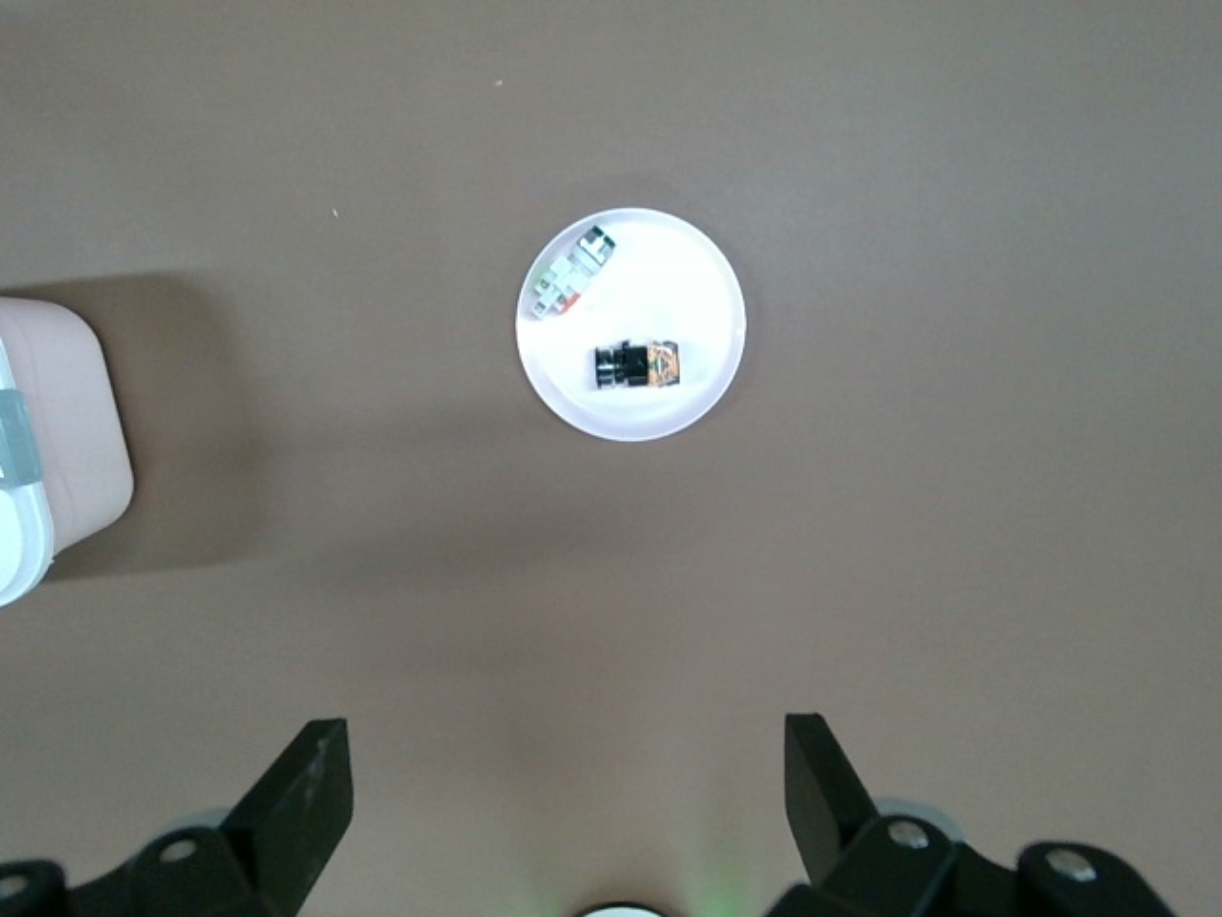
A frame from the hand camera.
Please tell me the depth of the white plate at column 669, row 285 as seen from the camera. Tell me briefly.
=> Estimated at 23.5 inches.
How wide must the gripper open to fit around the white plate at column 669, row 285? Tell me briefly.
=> Roughly 7.3 inches.
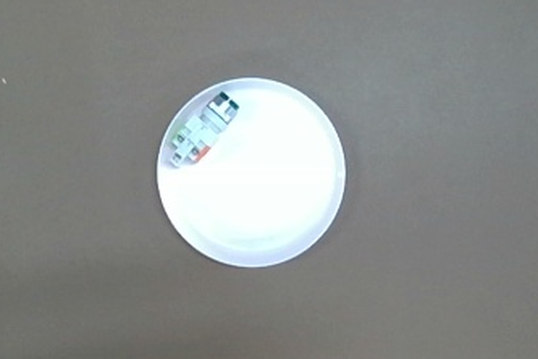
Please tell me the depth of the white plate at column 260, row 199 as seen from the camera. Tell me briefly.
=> Estimated at 24.7 inches.
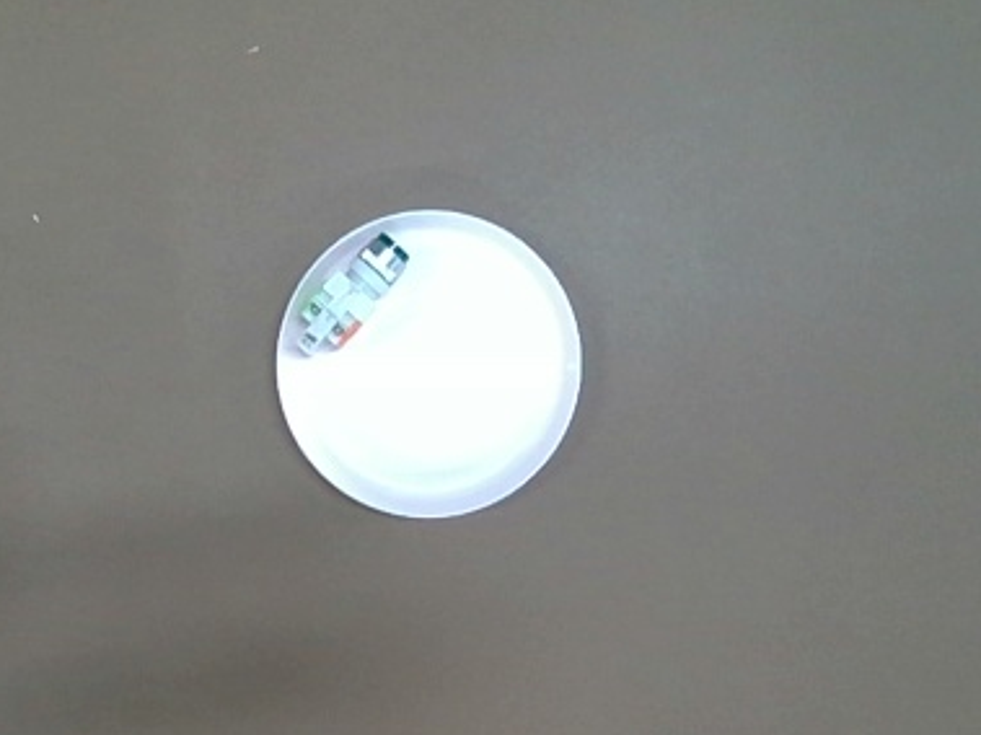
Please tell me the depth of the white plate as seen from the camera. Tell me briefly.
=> Estimated at 24.4 inches.
